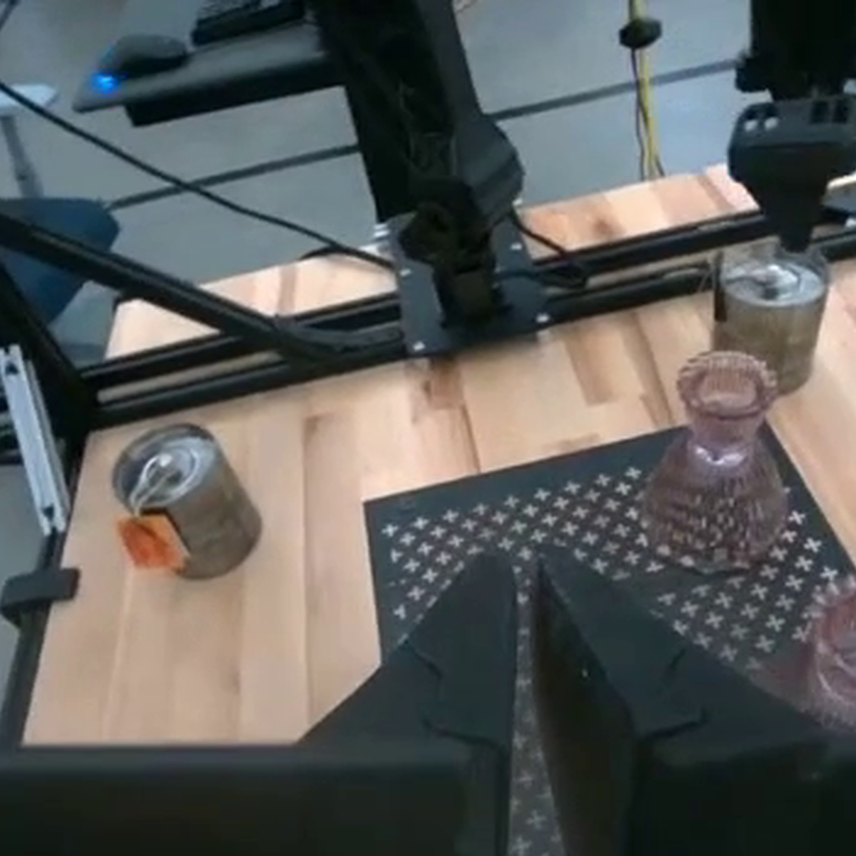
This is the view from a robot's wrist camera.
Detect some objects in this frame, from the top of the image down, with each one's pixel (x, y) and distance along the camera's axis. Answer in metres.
black computer mouse: [132, 57]; 1.088 m
pink glass vase: [718, 496]; 0.350 m

